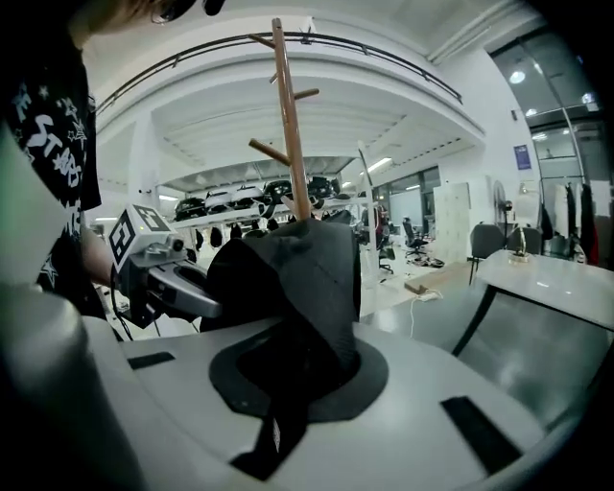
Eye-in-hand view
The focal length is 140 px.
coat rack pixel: (287,126)
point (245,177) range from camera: 1.45m
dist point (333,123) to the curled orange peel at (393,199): not in the image
